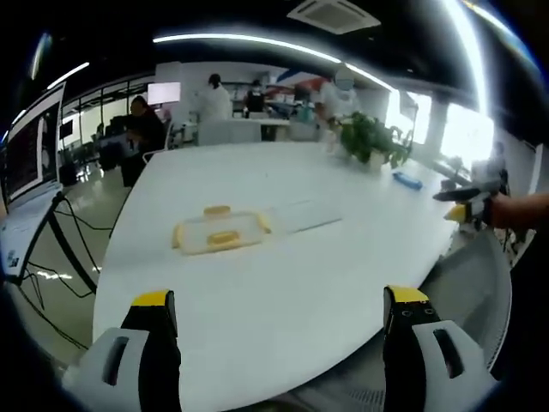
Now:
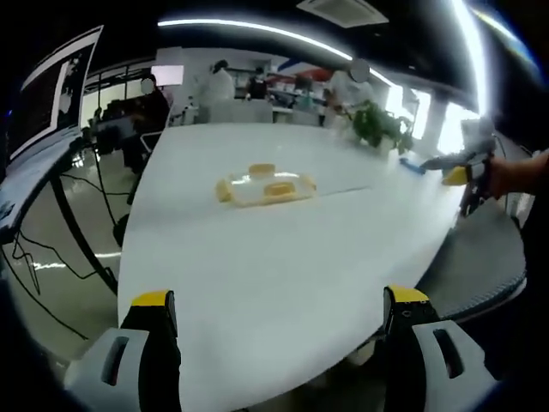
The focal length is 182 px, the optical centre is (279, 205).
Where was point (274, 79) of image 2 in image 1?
[273, 91]
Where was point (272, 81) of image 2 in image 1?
[271, 92]
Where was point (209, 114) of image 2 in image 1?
[198, 137]
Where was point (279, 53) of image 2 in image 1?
[276, 64]
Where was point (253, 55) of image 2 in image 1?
[251, 67]
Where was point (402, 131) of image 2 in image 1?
[395, 142]
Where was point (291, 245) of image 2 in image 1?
[220, 300]
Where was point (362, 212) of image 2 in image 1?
[317, 258]
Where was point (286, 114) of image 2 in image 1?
[285, 127]
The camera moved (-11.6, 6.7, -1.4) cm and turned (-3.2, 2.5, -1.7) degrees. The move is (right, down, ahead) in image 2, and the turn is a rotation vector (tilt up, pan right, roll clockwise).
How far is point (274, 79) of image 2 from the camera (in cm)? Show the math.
Match in image 1: (273, 91)
Lens distortion: too large to triangulate
Estimated depth ≈ 446.9 cm
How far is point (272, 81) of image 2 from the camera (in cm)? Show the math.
Match in image 1: (271, 92)
Lens distortion: too large to triangulate
Estimated depth ≈ 446.9 cm
